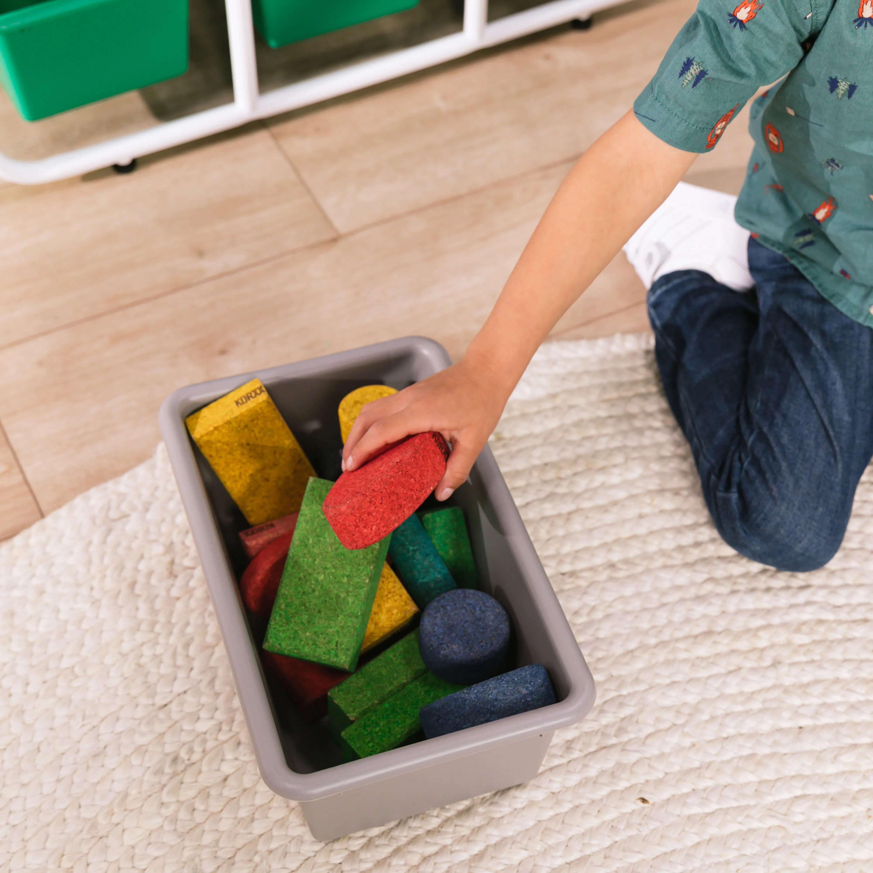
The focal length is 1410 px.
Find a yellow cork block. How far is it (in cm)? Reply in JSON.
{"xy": [253, 452], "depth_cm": 99.1}
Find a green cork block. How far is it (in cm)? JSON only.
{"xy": [323, 591], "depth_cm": 94.4}
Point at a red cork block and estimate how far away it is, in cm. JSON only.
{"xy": [385, 490], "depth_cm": 87.3}
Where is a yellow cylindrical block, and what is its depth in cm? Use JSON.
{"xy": [359, 404], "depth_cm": 99.4}
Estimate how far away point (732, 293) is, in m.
1.23
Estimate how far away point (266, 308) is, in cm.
131.2
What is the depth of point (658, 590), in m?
1.13
